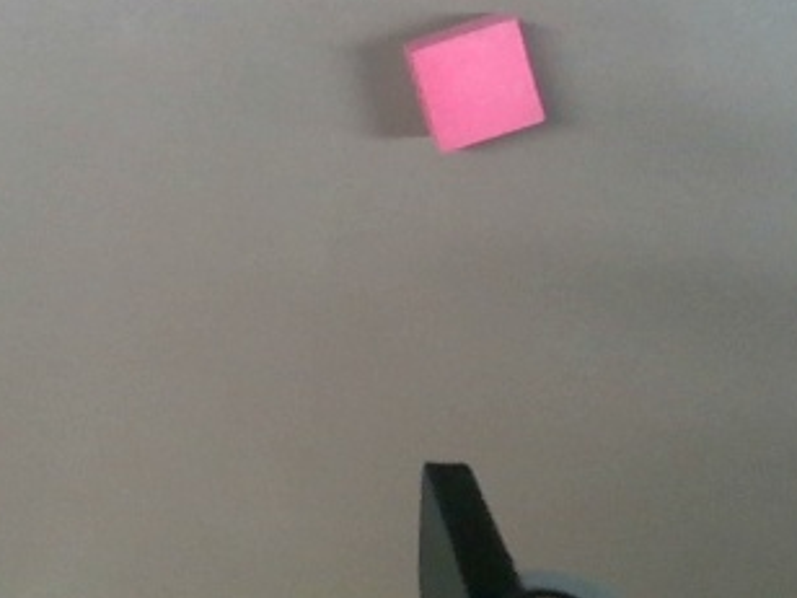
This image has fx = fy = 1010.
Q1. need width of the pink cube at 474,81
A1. My estimate is 6.0 cm.

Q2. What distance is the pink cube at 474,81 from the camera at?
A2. Around 54.6 cm.

